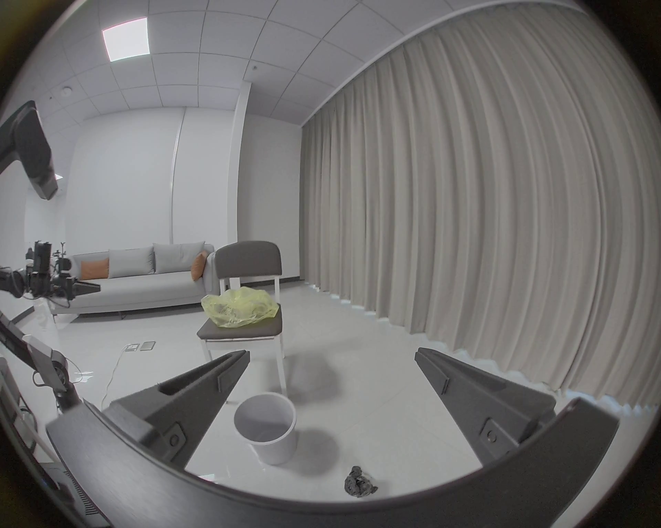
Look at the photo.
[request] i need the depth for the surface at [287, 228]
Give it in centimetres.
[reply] 300.9 cm
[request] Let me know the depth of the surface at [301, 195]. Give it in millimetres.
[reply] 2993 mm
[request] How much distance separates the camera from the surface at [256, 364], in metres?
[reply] 1.056 m
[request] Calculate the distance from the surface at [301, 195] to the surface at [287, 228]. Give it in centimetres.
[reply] 62.2 cm
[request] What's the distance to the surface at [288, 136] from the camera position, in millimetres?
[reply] 2792 mm
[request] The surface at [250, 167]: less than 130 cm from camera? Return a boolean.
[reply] false
